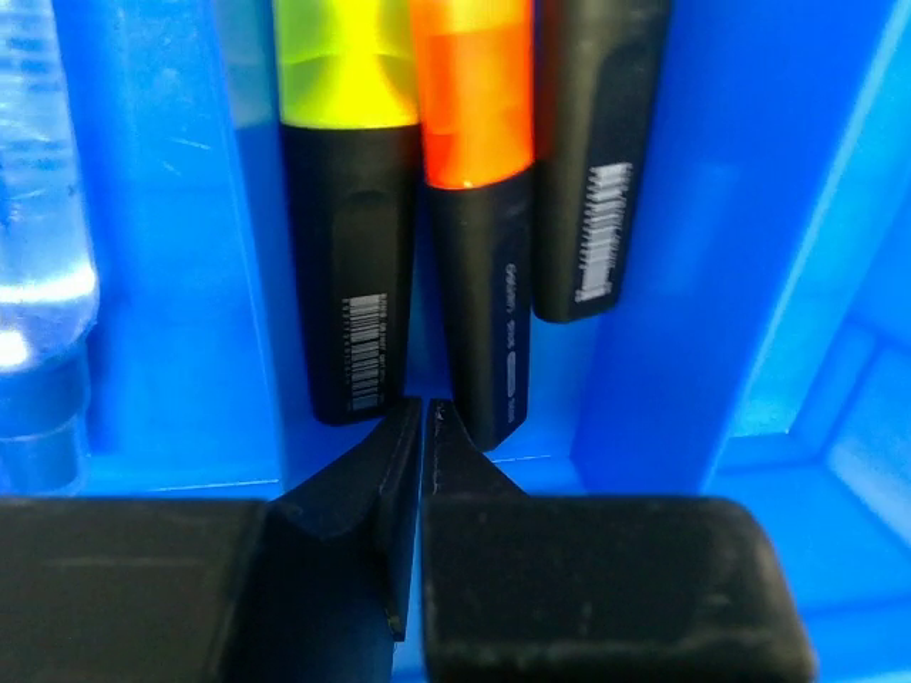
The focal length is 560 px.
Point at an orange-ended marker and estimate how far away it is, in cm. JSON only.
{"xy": [473, 43], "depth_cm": 9.0}
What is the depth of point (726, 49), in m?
0.11
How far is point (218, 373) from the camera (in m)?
0.14
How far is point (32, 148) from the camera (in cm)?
10.2
